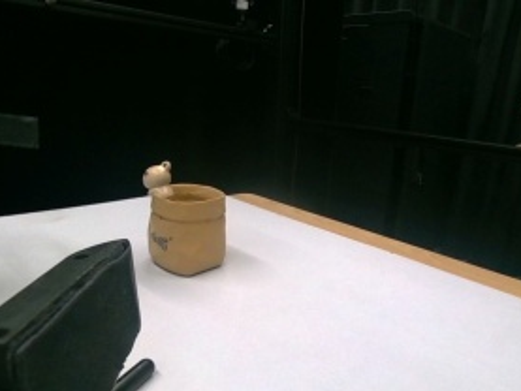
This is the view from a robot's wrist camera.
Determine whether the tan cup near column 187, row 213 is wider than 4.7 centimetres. Yes
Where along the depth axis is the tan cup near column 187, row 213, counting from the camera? About 38.6 centimetres.
